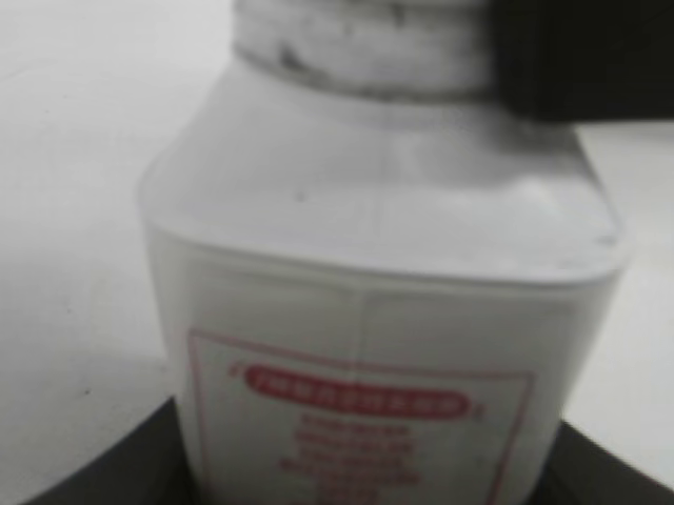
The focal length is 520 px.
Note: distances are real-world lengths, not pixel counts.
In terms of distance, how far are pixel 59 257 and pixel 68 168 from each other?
4.6cm

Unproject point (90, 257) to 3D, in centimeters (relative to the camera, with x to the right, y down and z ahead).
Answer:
(-7.7, 0.6, 16.1)

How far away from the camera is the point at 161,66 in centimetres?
25.9

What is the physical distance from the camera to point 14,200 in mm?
174

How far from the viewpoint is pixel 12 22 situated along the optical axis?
0.873 feet

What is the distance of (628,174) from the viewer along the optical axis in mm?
234

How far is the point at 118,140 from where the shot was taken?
8.21 inches

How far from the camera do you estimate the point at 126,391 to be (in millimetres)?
131

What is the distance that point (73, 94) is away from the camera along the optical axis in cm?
22.8

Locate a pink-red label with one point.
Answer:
(356,396)

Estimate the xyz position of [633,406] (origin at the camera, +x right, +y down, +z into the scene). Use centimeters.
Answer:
(7.8, 4.5, 13.9)

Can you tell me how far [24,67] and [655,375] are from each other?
27.6 centimetres

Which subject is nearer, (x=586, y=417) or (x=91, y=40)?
(x=586, y=417)

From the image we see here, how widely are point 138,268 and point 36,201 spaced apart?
0.047 metres

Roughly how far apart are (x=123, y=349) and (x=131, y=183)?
7.3 centimetres

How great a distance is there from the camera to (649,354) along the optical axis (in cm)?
15.4

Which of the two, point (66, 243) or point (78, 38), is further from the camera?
point (78, 38)

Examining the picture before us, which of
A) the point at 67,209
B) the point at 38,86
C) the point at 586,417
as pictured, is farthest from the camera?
the point at 38,86
